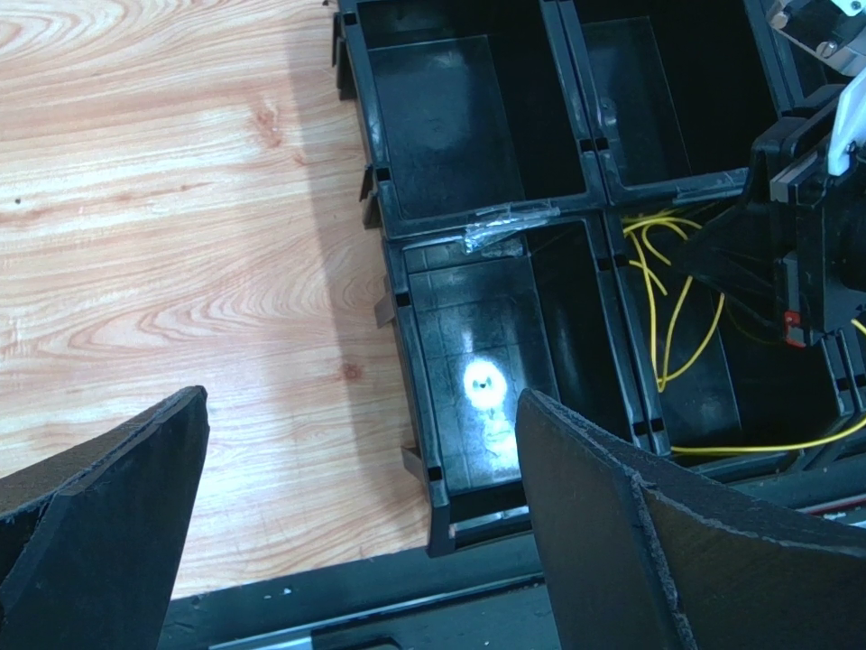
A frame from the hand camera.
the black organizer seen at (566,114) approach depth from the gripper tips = 21.0 centimeters
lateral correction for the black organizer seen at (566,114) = Right
